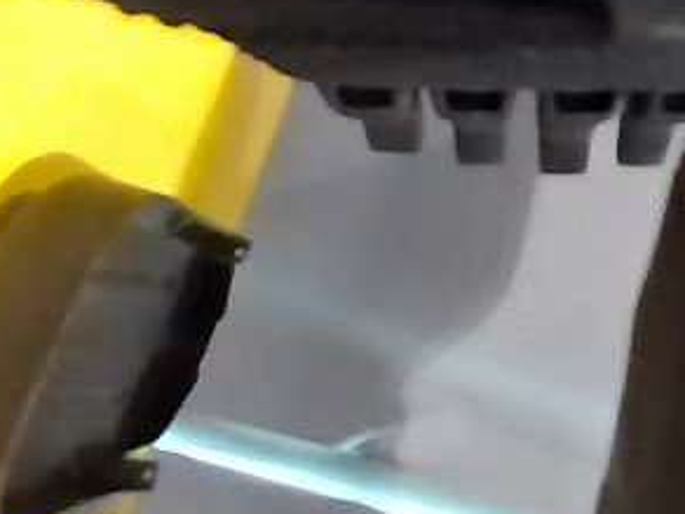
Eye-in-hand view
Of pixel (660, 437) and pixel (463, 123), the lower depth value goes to pixel (660, 437).
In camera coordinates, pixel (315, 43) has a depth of 6.7 cm.
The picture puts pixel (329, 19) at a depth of 6.0 cm.
